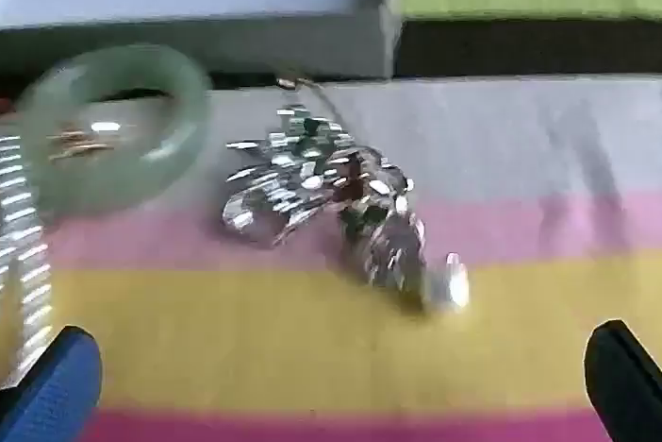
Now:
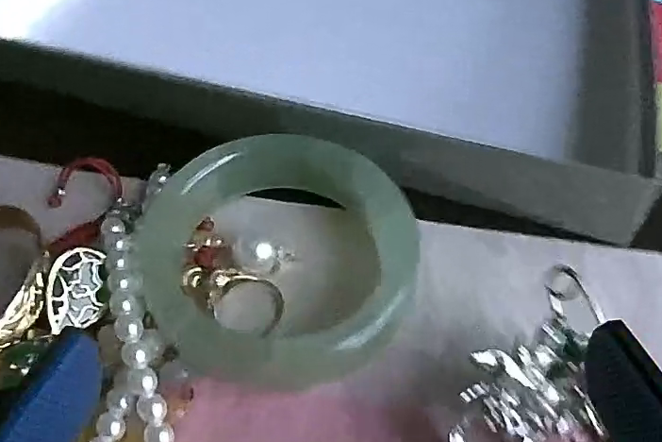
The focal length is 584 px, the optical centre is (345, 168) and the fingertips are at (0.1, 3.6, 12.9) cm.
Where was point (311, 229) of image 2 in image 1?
[141, 108]
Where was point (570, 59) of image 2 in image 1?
out of view
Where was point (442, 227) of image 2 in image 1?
[239, 90]
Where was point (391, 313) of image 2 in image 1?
[189, 137]
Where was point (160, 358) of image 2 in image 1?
[35, 207]
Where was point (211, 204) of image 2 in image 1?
[71, 107]
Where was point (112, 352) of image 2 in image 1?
[1, 215]
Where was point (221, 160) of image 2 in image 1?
[72, 73]
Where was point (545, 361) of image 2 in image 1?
[293, 141]
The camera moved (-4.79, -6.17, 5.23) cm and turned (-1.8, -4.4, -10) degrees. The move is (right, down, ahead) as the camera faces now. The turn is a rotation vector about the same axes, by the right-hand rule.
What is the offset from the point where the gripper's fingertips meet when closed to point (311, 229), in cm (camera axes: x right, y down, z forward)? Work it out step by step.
Same point in image 1: (141, 108)
Lens distortion: small
Corrected for the turn = (141, 108) rotated by (1.8, 4.4, 10) degrees = (204, 61)
Disparity in y = 61 - 229 = -168 px
Pixels from centre = 61 - 168 = -107 px
Depth = (focal length × move down - pixels from centre × move ahead) / disparity = (584 × (-6.17) - (-107) × 5.23) / (-168) = (-3603.28 - (-559.61)) / (-168) = -3043.67 / (-168) = 18.1 cm
Right of the camera = (x - centre x) × depth / focal length = (311 - 345) × 18.1 / 584 = -1.1 cm
Down from the camera = (y - centre y) × depth / focal length = (229 - 168) × 18.1 / 584 = 1.9 cm
From the fingertips = (right, down, depth) - fingertips = (-1.1, 1.9, 18.1) - (0.1, 3.6, 12.9) = (-1.2, -1.7, 5.2) cm
Would closing now pinch that exact spot? no
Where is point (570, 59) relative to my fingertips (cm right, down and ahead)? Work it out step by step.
Same point in image 1: out of view, so can't triangulate
Depth ≈ 22.4 cm
Right of the camera ≈ 9.3 cm
Down from the camera ≈ -4.5 cm
From the fingertips = (right, down, depth) - fingertips = (9.3, -4.5, 22.4) - (0.1, 3.6, 12.9) = (9.2, -8.1, 9.5) cm
Would closing now pinch that exact spot? no
